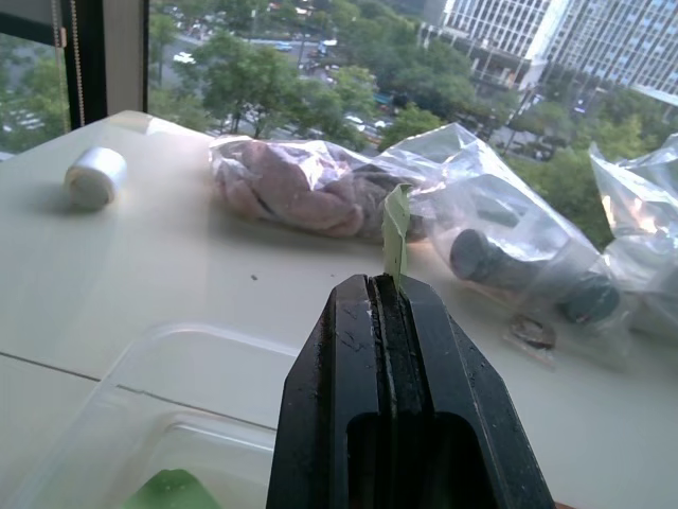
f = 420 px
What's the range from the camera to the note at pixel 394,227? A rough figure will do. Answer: 9cm
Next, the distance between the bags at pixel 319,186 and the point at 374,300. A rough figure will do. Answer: 33cm
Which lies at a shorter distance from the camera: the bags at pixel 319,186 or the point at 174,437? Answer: The point at 174,437
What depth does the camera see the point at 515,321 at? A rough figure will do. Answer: 38cm
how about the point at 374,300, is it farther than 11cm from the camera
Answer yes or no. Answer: No
